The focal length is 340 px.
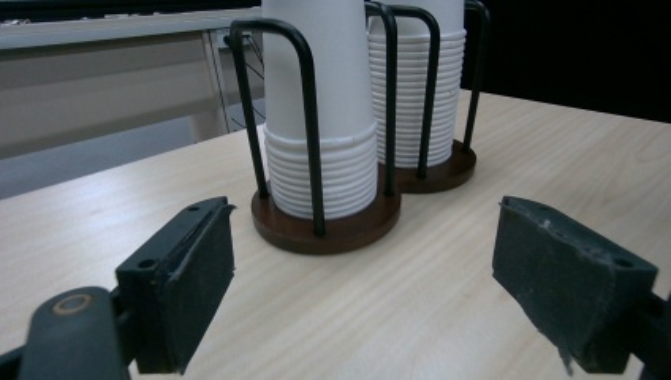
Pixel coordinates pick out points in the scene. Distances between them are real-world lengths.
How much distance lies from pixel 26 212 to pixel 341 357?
282 millimetres

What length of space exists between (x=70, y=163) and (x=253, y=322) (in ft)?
6.890

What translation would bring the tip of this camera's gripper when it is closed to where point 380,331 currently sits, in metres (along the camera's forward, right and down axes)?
(0.050, 0.011, 0.061)

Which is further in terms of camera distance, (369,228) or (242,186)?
(242,186)

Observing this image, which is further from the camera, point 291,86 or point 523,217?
point 291,86

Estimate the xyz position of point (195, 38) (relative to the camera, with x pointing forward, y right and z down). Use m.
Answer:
(1.479, -0.602, -0.655)

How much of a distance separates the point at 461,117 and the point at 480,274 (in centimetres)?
27.3

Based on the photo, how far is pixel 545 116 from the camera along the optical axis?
40.9 centimetres

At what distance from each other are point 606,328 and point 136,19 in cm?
166.9

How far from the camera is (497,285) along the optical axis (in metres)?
0.183

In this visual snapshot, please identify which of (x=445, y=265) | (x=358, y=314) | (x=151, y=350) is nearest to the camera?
(x=151, y=350)

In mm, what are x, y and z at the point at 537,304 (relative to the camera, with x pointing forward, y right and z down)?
(76, 45, 26)

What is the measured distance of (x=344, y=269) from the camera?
20.0 cm

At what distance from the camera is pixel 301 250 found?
20.9cm

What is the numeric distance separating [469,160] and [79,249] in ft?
0.977

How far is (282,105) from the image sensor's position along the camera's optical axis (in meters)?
0.194

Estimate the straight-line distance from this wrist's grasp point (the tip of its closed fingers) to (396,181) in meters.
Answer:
0.156

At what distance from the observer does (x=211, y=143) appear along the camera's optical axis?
0.391 metres

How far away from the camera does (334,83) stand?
0.610 feet

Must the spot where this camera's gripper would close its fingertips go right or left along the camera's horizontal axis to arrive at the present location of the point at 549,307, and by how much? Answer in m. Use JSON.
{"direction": "right", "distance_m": 0.035}

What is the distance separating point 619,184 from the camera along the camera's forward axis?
0.269 meters

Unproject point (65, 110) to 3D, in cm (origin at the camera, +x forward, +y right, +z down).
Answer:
(128.4, -101.5, -30.0)

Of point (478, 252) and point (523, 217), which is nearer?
point (523, 217)

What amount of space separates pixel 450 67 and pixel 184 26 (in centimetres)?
147.7

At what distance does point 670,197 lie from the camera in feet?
0.820

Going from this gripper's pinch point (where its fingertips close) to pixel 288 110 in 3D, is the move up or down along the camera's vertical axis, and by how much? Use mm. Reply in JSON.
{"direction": "up", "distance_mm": 51}

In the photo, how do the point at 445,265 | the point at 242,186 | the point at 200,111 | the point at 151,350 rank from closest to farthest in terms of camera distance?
the point at 151,350, the point at 445,265, the point at 242,186, the point at 200,111
